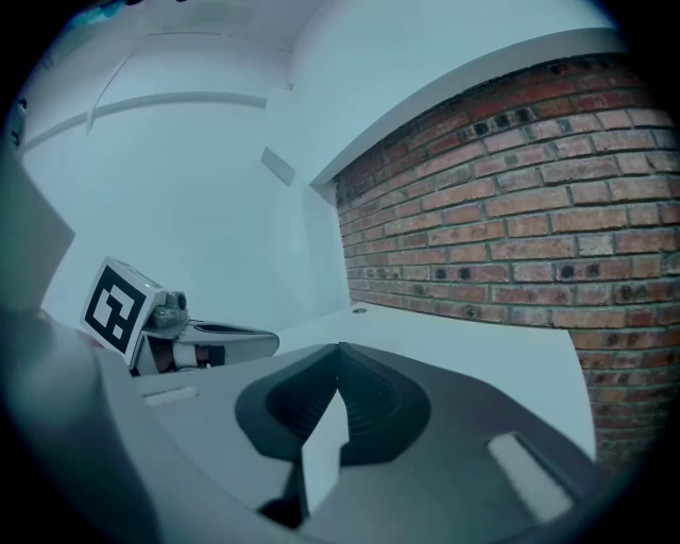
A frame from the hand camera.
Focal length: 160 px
Between the point at (470, 367) and the point at (338, 353), the greater distance from the camera belongs to the point at (470, 367).
Comparing how far the point at (245, 295) and the point at (430, 266) are from the camera, the farther is the point at (245, 295).
How much farther the point at (363, 215) is than the point at (472, 329) from the camera: thirty-five centimetres.
In this image, the depth of the point at (231, 278) is roughly sixty-eight centimetres.
